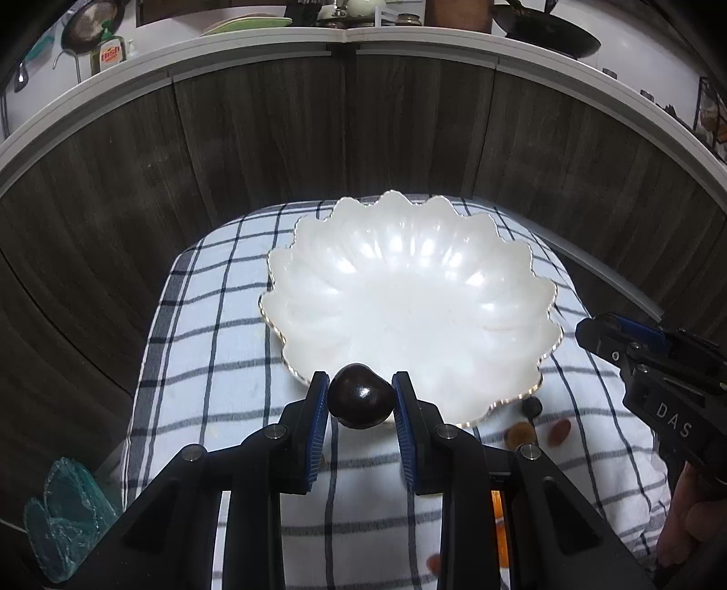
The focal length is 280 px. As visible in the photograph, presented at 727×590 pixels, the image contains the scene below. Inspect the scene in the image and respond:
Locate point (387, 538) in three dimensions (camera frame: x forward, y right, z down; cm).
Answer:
(15.7, 2.1, 17.3)

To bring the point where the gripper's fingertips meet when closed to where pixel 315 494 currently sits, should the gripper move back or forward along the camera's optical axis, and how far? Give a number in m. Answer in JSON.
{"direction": "forward", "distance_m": 0.050}

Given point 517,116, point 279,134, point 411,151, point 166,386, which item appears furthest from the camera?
point 411,151

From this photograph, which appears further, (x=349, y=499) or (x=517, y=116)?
(x=517, y=116)

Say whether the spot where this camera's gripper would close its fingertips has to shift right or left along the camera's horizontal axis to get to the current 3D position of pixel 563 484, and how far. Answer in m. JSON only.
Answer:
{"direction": "right", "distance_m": 0.051}

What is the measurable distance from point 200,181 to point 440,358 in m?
0.515

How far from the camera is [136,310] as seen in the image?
1.431ft

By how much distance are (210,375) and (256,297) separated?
105 millimetres

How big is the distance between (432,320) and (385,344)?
0.059 meters

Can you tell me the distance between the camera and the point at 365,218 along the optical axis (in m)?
0.330

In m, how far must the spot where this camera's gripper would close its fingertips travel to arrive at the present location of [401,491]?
0.124

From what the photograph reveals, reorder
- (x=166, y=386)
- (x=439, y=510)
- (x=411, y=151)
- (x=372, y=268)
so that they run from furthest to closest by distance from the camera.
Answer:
(x=411, y=151)
(x=372, y=268)
(x=166, y=386)
(x=439, y=510)

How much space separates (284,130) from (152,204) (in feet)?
1.079

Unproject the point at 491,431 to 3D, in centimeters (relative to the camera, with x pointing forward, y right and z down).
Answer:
(21.2, 11.8, 11.0)

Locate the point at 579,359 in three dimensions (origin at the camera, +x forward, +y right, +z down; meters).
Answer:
(0.247, 0.256, 0.059)

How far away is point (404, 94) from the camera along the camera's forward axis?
1.632ft

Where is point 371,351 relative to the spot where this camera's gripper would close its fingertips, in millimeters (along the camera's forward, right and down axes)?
(131, 12, 6)

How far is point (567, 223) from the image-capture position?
458 millimetres

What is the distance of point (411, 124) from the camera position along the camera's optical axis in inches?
21.53

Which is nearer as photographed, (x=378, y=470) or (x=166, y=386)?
(x=378, y=470)

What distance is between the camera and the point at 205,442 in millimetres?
200

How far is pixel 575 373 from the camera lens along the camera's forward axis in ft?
0.773

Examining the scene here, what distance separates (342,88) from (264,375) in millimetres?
715

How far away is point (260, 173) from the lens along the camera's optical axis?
1.778 feet

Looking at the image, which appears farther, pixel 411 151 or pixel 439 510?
pixel 411 151

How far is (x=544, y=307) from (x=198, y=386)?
0.349 meters

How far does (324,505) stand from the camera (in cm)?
17.5
